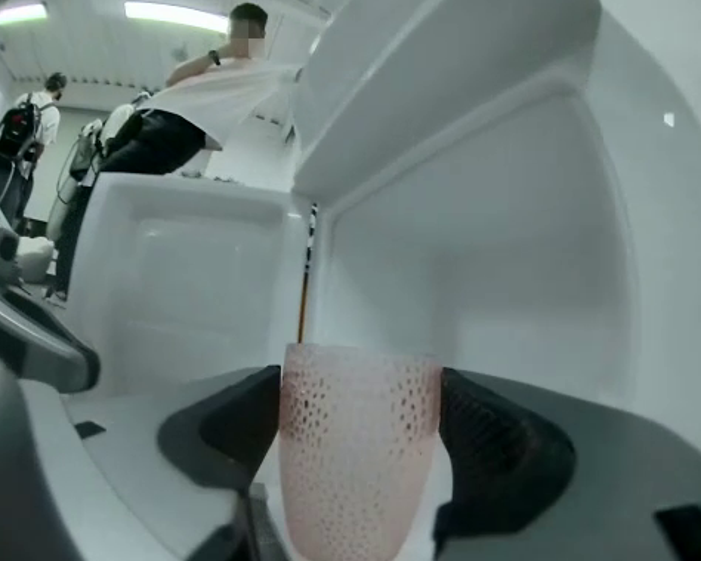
The camera is separated from point (221, 304) by 253 millimetres.
From the viewpoint of this photo, point (286, 395) is 86 millimetres away.
From the lens, the cup at (355, 458) is about 75 millimetres away.
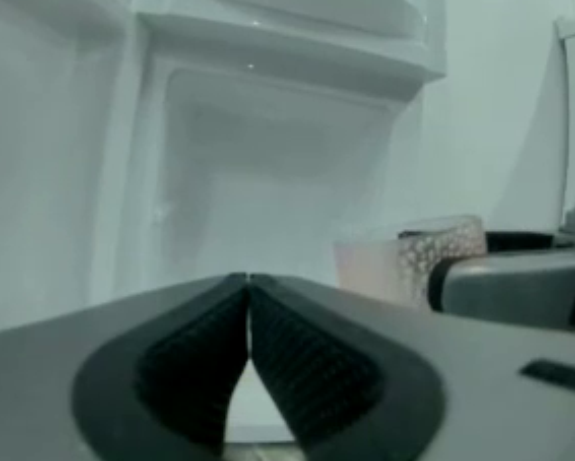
The camera is separated from point (165, 19) by 186 millimetres.
From the viewpoint of this photo, point (124, 13) is 165 millimetres away.
From the lens, point (326, 53) is about 231 millimetres away.
